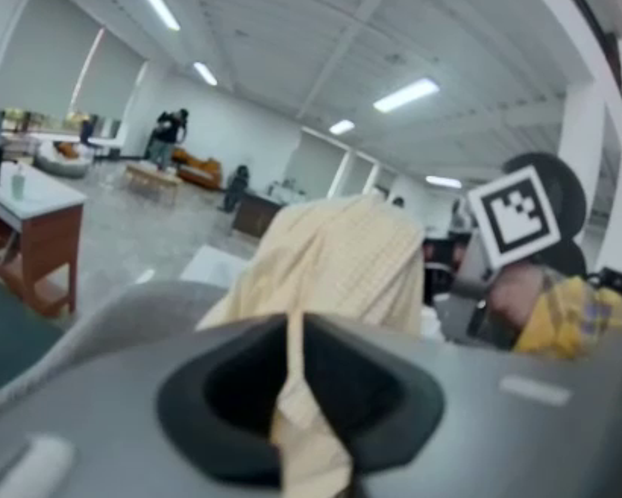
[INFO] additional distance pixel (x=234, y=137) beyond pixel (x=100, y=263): 2.75 meters.
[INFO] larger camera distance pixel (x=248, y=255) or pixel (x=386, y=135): Pixel (x=386, y=135).
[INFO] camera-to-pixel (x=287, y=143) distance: 4.41 meters.
